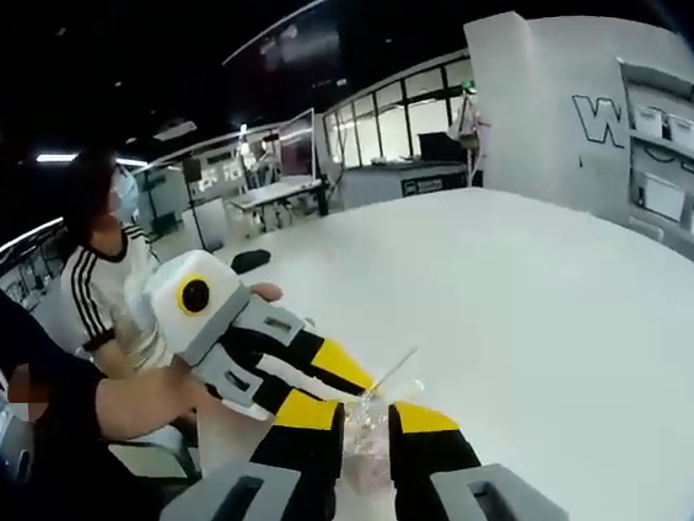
pixel <424, 101> depth beyond pixel <447, 167> (cm): 91.7
more remote of pixel <304, 422> and pixel <191, 353>: pixel <191, 353>
camera proximity pixel <267, 257> vs pixel <514, 95>: pixel <267, 257>
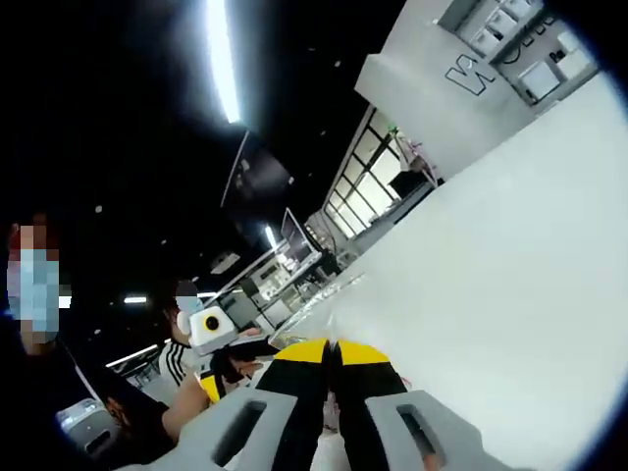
pixel <366, 122> depth beyond pixel <419, 234> (cm): 308.6
more remote of pixel <404, 89> and pixel <497, 298>: pixel <404, 89>
camera proximity pixel <214, 131> vs pixel <370, 317>: pixel <370, 317>
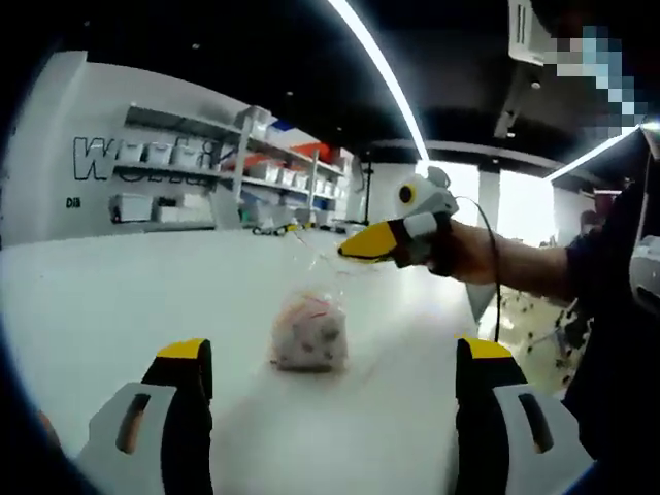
pixel <400, 327> depth beyond pixel <350, 414> (cm): 14.0
more remote of pixel <234, 386> and pixel <455, 168>: pixel <455, 168>
camera proximity pixel <386, 226> vs pixel <466, 274>: pixel <386, 226>
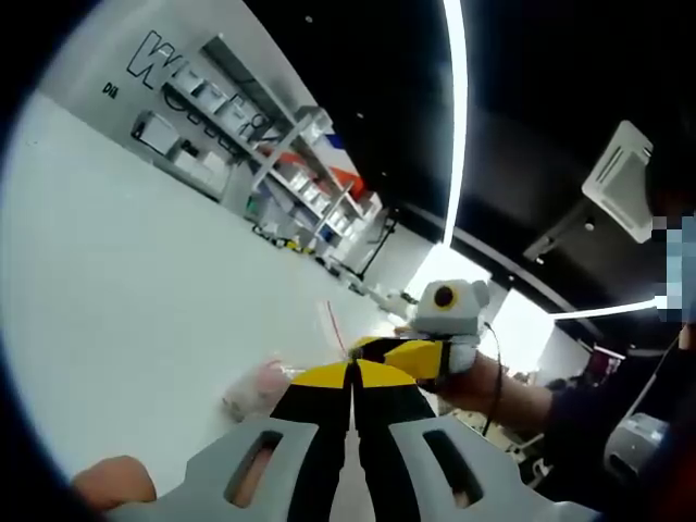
pixel <277, 122> depth beyond pixel <245, 289> (cm): 197.4
more remote of pixel <322, 133> and pixel <394, 275>: pixel <394, 275>
camera proximity pixel <546, 245> vs pixel <471, 143>: pixel <471, 143>
